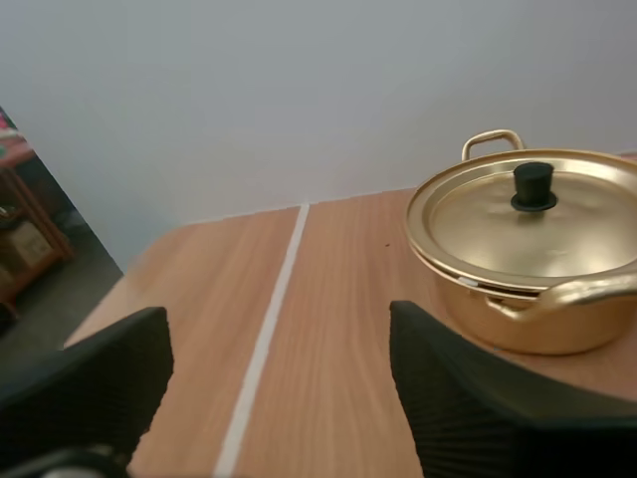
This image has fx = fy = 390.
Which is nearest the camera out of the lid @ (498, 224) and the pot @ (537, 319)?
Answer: the pot
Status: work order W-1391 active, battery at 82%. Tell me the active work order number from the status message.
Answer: W-1391
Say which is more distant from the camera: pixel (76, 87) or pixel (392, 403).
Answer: pixel (76, 87)
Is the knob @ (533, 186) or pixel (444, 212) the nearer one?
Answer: the knob @ (533, 186)
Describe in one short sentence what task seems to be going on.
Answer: A gripper seems to be working near a gold-coloured pot on a table, perhaps to handle it or its lid.
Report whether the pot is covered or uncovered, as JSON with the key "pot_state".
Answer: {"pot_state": "covered"}
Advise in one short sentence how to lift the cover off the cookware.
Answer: Grip the black knob firmly from both sides and raise it straight up.
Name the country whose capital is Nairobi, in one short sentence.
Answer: Nairobi is the capital of Kenya.
